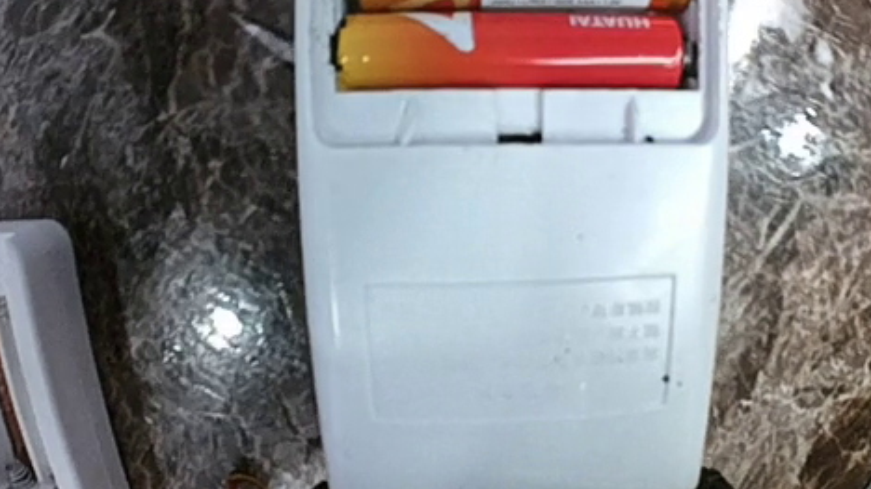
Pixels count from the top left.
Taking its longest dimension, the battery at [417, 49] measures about 42 mm.
